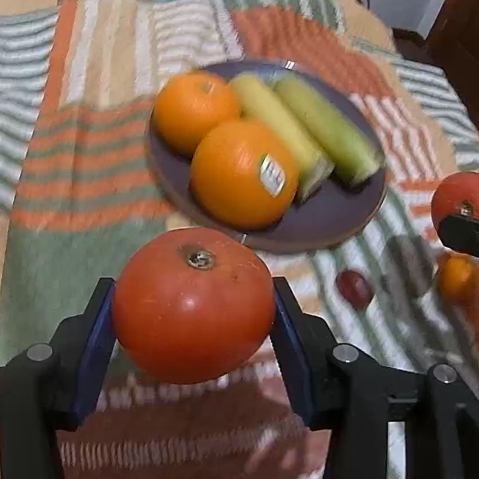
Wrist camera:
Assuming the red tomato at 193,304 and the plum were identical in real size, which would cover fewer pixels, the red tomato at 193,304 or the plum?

the plum

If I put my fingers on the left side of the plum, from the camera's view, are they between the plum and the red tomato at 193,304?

yes

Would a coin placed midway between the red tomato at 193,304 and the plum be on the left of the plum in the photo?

yes

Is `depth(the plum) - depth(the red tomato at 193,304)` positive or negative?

positive

